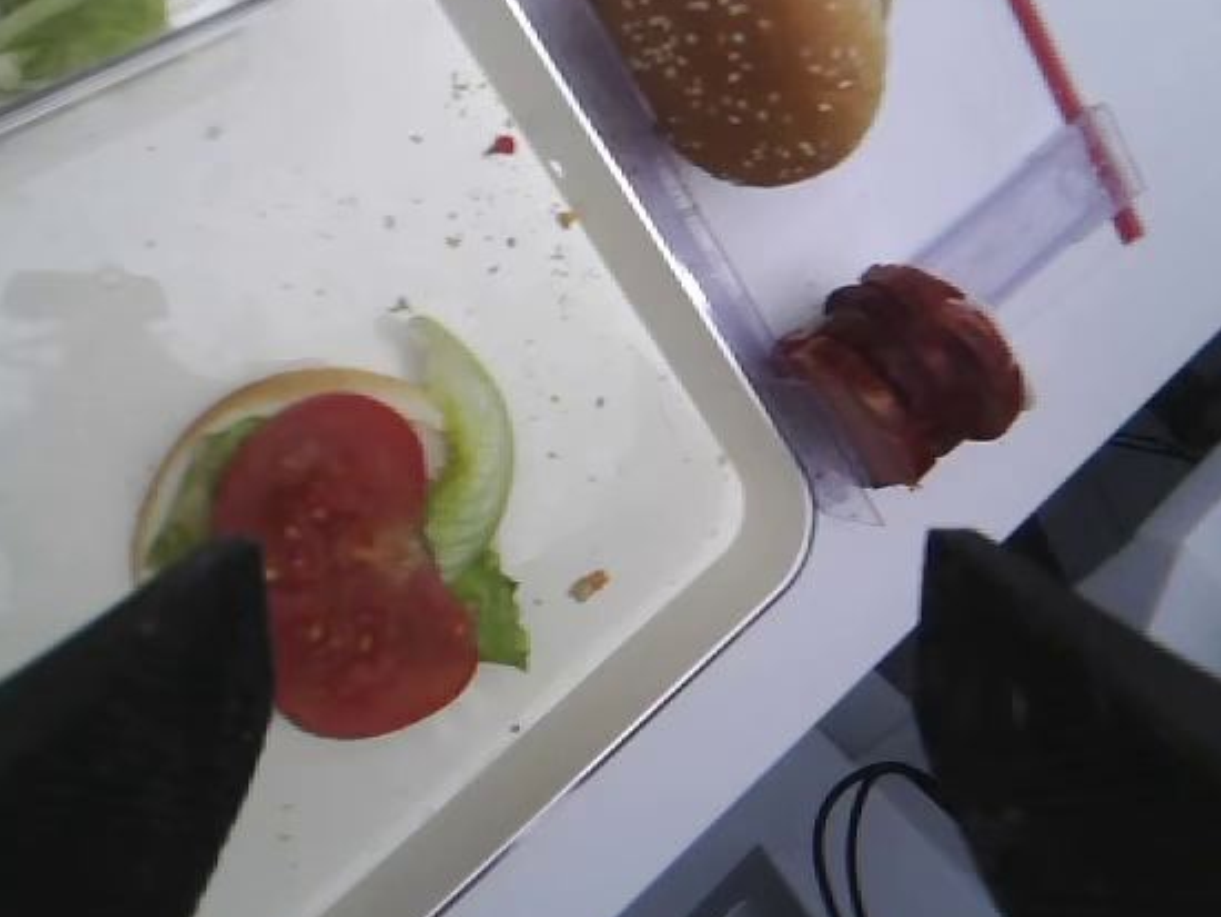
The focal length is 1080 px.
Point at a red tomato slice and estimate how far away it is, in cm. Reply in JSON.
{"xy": [327, 487], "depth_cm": 27.0}
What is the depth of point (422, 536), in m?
0.282
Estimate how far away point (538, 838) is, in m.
0.331
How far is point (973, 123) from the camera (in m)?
0.382
